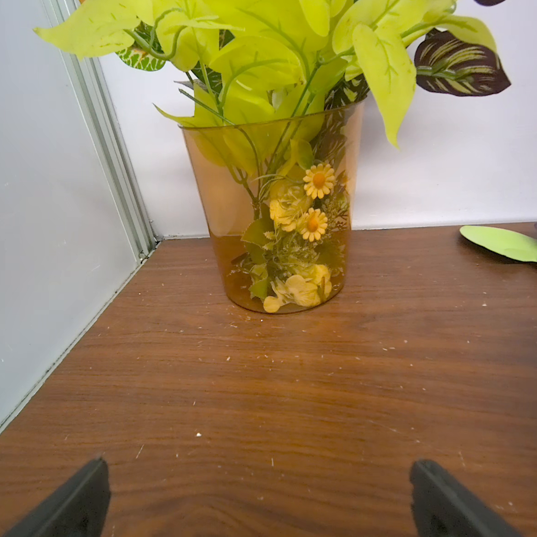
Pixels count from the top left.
Find: distance between gripper tips and the amber vase at (286, 206).
=> 20.7 cm
